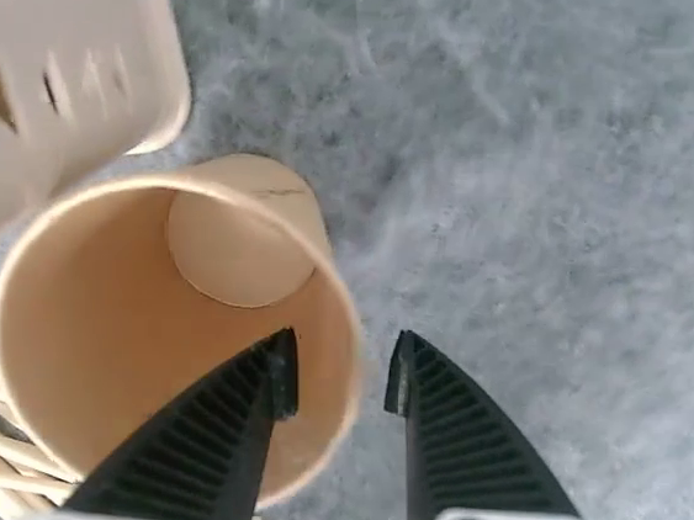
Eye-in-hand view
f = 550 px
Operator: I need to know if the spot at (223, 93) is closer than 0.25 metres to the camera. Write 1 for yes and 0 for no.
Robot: 1
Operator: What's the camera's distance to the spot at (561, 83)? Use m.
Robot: 0.171
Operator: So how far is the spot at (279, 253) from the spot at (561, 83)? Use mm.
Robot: 105
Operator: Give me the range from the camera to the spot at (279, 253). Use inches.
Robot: 7.6
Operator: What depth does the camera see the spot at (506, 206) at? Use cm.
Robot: 18.5
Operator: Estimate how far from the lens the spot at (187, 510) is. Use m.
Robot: 0.082
